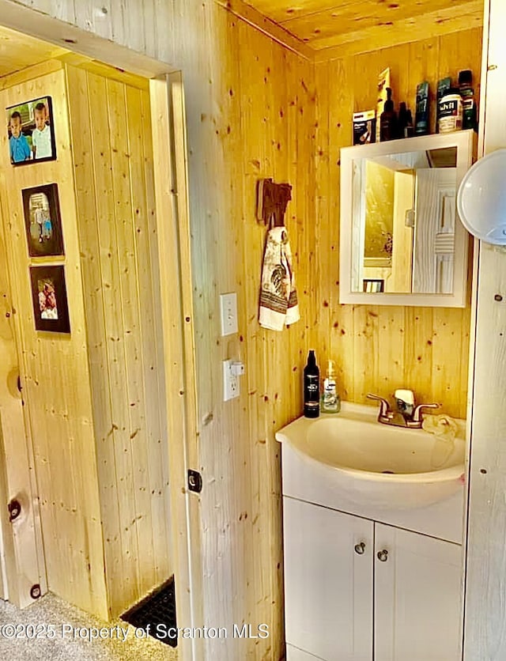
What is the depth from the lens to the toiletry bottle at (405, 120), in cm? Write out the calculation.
Edges: (404, 101), (406, 137)
Physical size across the view ≈ 12.5 cm
Apparent size = √((406 - 404)² + (137 - 101)²) = 36 px
Focal length ≈ 490 px
Distance = focal length × physical size / apparent size = 490 × 12.5 / 36 = 170.1 cm
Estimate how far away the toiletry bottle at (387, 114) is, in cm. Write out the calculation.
Edges: (388, 87), (388, 140)
Physical size across the view ≈ 18.7 cm
Apparent size = 140 - 87 = 53 px
Distance = focal length × physical size / apparent size = 490 × 18.7 / 53 = 172.9 cm
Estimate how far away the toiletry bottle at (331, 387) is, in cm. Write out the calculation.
Edges: (331, 360), (331, 413)
Physical size across the view ≈ 21.7 cm
Apparent size = 413 - 360 = 53 px
Distance = focal length × physical size / apparent size = 490 × 21.7 / 53 = 200.6 cm
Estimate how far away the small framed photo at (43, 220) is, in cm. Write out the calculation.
Edges: (38, 186), (47, 256)
Physical size across the view ≈ 28.6 cm
Apparent size = √((47 - 38)² + (256 - 186)²) = 71 px
Distance = focal length × physical size / apparent size = 490 × 28.6 / 71 = 197.4 cm
